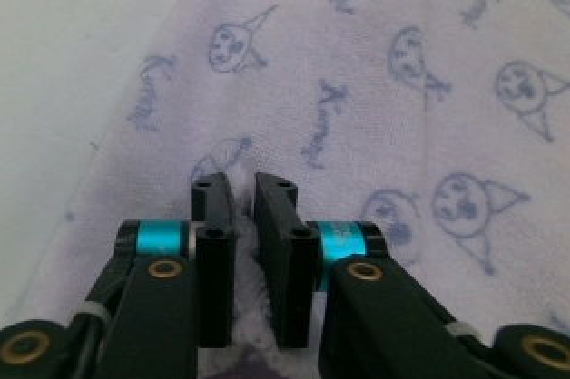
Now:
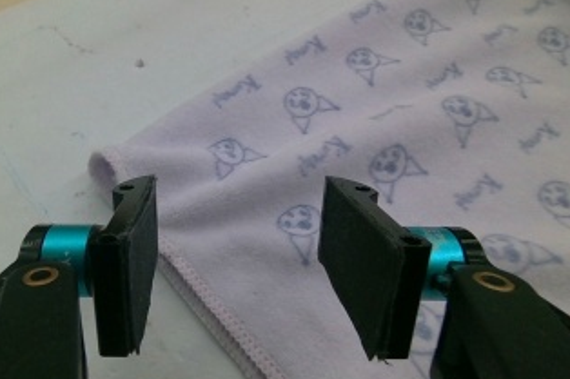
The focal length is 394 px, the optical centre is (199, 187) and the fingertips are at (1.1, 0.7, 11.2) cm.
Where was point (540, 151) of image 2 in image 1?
[489, 20]
